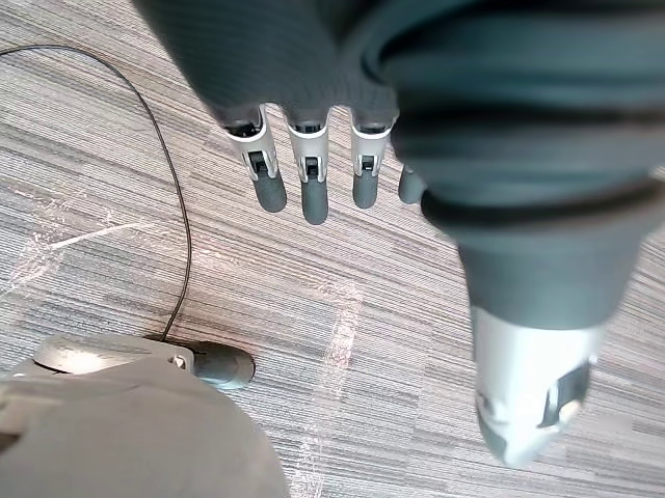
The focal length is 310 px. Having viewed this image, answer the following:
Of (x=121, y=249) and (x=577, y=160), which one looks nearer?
(x=577, y=160)

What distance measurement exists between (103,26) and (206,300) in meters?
0.507

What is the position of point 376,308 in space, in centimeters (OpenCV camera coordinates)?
(6.9, 10.2, 62.5)

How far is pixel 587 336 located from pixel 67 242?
625 millimetres

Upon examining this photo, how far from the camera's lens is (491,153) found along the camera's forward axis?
5.0 centimetres

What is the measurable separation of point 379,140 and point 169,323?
494 millimetres

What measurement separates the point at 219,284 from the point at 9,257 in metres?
0.290

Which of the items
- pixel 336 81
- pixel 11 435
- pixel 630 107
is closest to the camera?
pixel 630 107

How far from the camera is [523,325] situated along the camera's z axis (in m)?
0.073

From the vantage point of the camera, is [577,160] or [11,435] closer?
[577,160]

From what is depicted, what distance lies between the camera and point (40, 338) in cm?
44.8

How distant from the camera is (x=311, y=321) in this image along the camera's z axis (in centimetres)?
57.9

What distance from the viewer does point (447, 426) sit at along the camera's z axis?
0.638 m

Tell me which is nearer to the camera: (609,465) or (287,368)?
(287,368)

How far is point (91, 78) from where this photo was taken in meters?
0.519

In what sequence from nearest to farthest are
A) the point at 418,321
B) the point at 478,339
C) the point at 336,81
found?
the point at 336,81 < the point at 478,339 < the point at 418,321

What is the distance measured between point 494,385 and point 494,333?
0.021 m

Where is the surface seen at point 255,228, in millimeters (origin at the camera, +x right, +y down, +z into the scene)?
(-158, -53, 569)

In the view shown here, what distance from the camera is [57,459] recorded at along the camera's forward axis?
0.164m

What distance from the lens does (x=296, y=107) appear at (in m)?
0.081

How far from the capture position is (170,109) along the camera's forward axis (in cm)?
55.2

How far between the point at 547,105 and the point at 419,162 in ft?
0.077

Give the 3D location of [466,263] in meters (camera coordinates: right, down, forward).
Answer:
(0.029, 0.001, 0.075)
